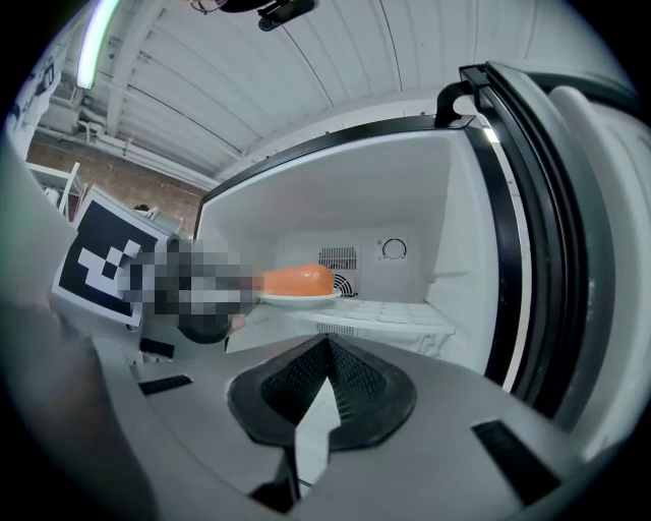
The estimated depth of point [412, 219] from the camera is 235 millimeters.
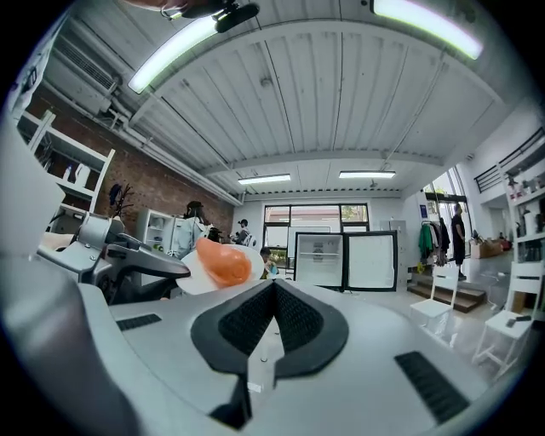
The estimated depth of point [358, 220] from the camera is 3657 millimeters.
